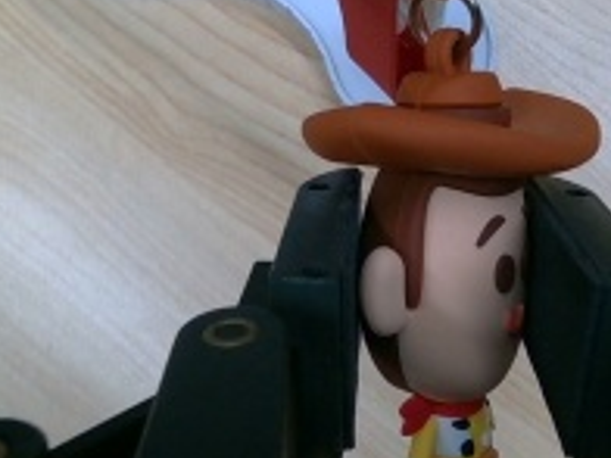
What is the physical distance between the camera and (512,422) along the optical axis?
23.0 cm

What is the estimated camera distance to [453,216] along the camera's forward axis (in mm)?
88

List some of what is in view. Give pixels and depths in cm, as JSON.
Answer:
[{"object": "cowboy figure keychain", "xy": [444, 285], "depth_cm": 8.8}]

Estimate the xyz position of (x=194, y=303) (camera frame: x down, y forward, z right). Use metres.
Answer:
(0.026, 0.247, -0.038)

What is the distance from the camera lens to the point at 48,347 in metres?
0.253

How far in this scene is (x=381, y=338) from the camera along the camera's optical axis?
0.094 m

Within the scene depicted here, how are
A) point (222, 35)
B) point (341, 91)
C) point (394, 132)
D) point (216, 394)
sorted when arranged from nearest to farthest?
1. point (216, 394)
2. point (394, 132)
3. point (341, 91)
4. point (222, 35)

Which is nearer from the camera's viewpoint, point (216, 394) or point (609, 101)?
point (216, 394)

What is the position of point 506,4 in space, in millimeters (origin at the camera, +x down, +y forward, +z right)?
(-82, 237, 73)

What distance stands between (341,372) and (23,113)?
215 mm

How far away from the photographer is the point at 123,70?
0.254 m

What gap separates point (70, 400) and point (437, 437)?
19.0 centimetres

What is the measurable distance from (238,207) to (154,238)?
1.26 inches

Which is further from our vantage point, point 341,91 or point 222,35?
point 222,35

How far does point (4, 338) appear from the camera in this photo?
0.838 ft

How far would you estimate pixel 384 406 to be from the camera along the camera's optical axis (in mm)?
237

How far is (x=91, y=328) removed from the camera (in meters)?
0.251

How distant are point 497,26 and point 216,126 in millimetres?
108
